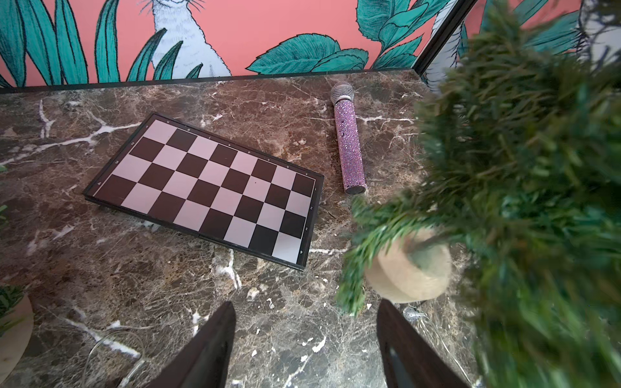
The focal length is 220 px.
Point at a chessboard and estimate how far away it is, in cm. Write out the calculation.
Position in the image: (205, 186)
Opposite edges: (116, 154), (314, 222)
Size in the image = √((314 - 116)² + (222 - 154)²) = 209 px
True size ≈ 27.8 cm
Distance from the camera = focal length · true size / size in the image = 220 · 27.8 / 209 = 29.3 cm
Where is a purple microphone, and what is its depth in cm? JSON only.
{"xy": [341, 94], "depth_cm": 44.5}
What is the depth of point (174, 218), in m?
0.269
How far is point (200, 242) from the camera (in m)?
0.290
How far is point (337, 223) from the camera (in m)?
0.355
